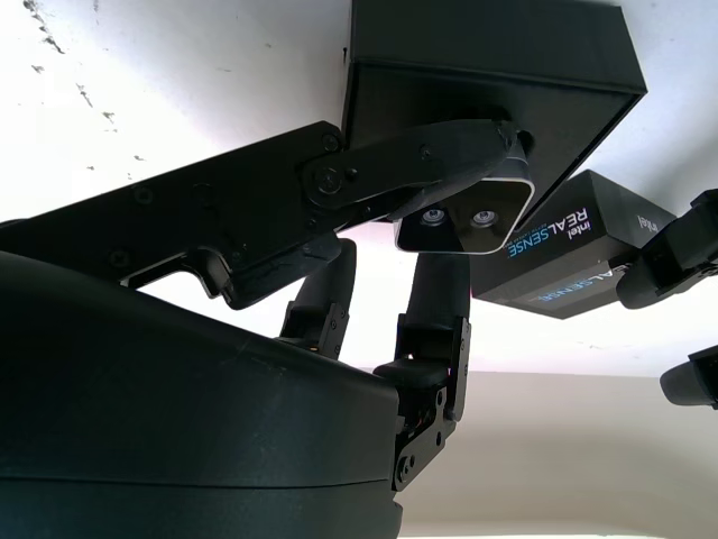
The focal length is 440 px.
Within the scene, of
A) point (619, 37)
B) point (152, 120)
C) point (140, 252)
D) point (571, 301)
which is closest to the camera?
point (140, 252)

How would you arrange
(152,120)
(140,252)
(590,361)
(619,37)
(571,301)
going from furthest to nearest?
(590,361) > (571,301) > (152,120) > (619,37) > (140,252)

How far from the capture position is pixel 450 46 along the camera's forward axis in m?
0.122

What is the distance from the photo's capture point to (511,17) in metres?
0.130

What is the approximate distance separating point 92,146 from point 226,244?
177mm

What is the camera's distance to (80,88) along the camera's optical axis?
0.177 metres

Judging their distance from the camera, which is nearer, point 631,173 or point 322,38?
point 322,38

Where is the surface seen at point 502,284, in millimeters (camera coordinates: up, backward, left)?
(-8, -254, -77)

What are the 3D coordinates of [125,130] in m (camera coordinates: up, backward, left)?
(0.063, -0.199, 0.111)

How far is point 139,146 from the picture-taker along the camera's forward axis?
0.684 feet

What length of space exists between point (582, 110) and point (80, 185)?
24.6 cm

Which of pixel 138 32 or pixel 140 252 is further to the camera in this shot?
pixel 138 32

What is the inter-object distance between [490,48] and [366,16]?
0.036 m

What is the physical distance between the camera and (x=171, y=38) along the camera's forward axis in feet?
0.510

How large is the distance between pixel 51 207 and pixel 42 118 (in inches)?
3.26

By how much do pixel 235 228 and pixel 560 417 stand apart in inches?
40.19

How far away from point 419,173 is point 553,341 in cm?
50.1

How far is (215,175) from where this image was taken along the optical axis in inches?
3.13

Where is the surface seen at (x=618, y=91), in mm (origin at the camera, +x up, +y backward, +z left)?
(51, -125, -72)

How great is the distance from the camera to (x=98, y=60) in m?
0.164

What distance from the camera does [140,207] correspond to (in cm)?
7.3

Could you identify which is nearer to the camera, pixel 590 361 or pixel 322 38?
pixel 322 38

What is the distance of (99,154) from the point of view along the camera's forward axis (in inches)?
8.43
